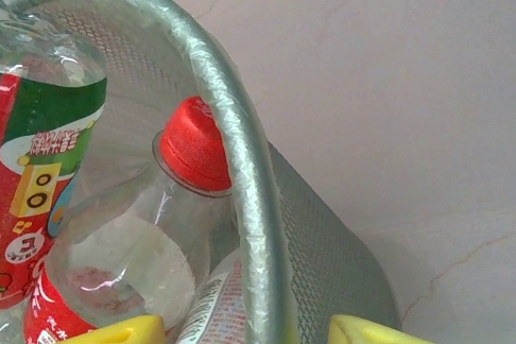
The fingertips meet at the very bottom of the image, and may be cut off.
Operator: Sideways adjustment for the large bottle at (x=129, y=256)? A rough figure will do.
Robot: Left: 4 centimeters.
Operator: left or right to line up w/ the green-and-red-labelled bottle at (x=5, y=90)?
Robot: Left.
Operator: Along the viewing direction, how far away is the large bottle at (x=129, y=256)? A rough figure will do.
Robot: Approximately 15 centimeters.
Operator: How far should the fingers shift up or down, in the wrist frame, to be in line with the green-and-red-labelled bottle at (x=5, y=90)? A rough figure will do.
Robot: Up: 4 centimeters.
